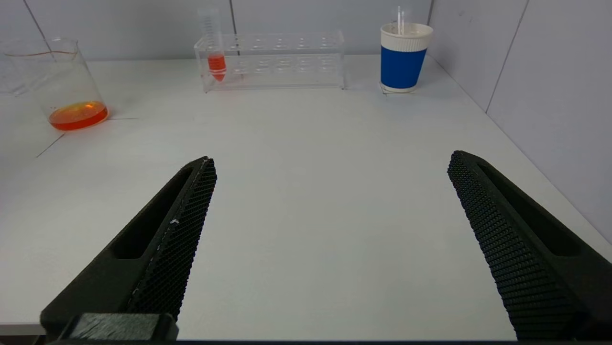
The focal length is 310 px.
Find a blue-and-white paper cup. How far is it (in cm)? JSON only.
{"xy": [402, 47], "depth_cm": 45.1}
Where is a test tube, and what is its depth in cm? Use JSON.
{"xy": [217, 59], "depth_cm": 50.6}
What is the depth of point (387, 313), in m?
0.22
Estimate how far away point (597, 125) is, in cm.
27.7
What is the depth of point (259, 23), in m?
0.63
